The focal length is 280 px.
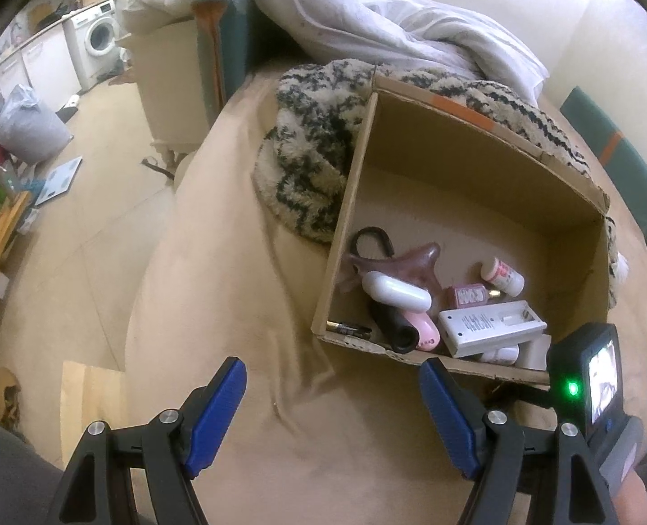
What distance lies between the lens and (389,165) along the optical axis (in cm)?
26.9

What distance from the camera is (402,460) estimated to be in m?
0.181

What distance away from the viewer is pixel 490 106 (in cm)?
34.3

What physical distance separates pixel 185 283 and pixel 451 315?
24.9 cm

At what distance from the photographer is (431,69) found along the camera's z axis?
1.246 ft

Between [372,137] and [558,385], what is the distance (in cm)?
24.3

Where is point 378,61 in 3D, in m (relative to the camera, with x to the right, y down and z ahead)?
(0.100, -0.388, 0.422)

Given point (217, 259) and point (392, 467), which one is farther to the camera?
point (217, 259)

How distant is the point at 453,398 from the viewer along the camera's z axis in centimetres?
7.6

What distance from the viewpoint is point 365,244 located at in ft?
0.853

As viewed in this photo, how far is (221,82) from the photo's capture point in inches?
15.51

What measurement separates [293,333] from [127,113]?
67.26 inches

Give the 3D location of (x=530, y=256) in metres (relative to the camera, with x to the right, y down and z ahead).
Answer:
(0.252, -0.013, 0.272)

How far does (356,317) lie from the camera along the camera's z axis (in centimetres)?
24.1

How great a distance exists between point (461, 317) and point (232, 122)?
0.405 metres

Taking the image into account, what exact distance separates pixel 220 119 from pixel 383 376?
431mm

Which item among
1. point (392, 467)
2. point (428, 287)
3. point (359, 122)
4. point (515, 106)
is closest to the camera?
point (392, 467)

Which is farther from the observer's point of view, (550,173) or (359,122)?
(359,122)

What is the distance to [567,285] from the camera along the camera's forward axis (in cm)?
23.0

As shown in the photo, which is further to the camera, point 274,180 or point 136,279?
point 136,279

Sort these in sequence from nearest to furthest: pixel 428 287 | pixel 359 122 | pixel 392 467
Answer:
pixel 392 467 → pixel 428 287 → pixel 359 122

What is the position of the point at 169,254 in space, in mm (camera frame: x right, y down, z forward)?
(-157, -10, 253)

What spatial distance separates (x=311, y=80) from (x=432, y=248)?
26.3 cm
